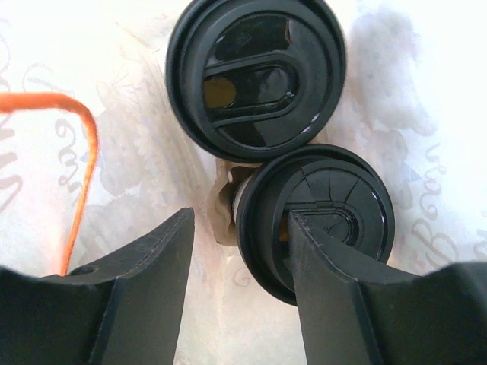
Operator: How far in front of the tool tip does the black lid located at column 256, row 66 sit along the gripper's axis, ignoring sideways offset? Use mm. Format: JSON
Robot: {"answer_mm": 43}
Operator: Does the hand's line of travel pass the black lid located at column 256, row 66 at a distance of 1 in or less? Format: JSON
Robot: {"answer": false}
